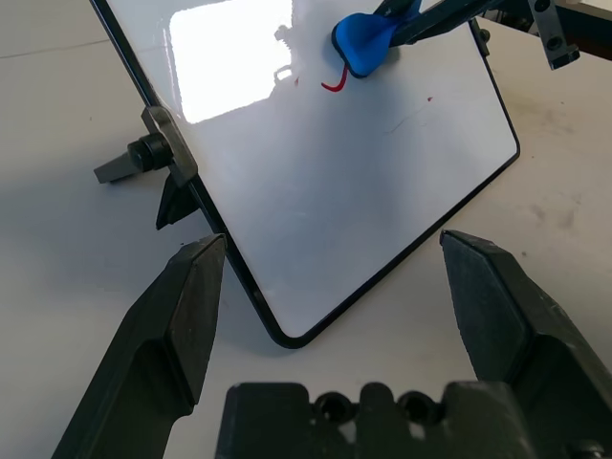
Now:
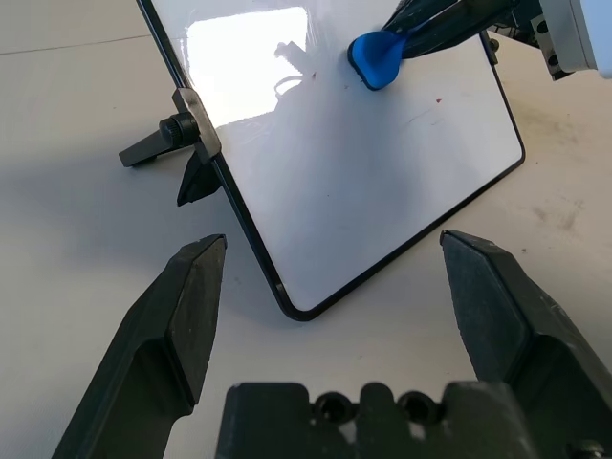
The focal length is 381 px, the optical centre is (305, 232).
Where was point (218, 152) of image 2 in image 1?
[194, 175]
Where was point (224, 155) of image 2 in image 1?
[200, 176]
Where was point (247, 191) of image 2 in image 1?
[228, 213]
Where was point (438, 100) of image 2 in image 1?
[430, 99]
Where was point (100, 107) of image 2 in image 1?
[73, 117]
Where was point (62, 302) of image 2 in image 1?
[35, 340]
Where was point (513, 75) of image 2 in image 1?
[503, 62]
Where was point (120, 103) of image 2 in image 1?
[94, 112]
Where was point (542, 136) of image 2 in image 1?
[537, 127]
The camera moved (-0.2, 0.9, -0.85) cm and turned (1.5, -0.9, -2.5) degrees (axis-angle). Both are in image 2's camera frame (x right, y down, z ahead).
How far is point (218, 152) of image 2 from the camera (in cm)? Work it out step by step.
In image 1: (194, 175)
Lens distortion: small
Without the rotation = (194, 175) rotated by (-1.5, 0.9, 2.5) degrees = (203, 181)
Shift in y = 181 - 152 = 29 px
Pixels from centre = 181 - 232 = -51 px
Depth = (focal length × move down - pixels from centre × move ahead) / shift = (381 × 0.9 - (-51) × (-0.85)) / 29 = (342.9 - 43.35) / 29 = 299.55 / 29 = 10.3 cm
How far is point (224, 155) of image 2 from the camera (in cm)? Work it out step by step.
In image 1: (200, 176)
Lens distortion: small
Without the rotation = (200, 176) rotated by (-1.5, 0.9, 2.5) degrees = (209, 182)
Shift in y = 182 - 155 = 27 px
Pixels from centre = 182 - 232 = -50 px
Depth = (focal length × move down - pixels from centre × move ahead) / shift = (381 × 0.9 - (-50) × (-0.85)) / 27 = (342.9 - 42.5) / 27 = 300.4 / 27 = 11.1 cm
